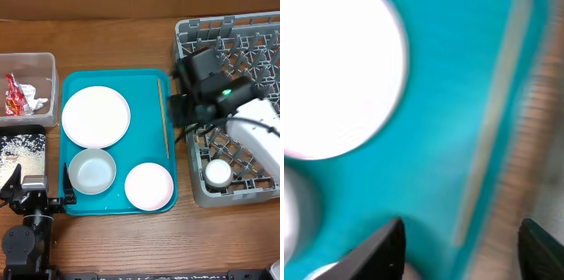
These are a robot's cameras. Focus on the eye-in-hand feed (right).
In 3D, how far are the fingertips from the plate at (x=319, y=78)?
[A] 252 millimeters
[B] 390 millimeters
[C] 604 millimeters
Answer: [A]
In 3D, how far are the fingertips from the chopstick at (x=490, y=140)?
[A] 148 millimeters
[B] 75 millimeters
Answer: [A]
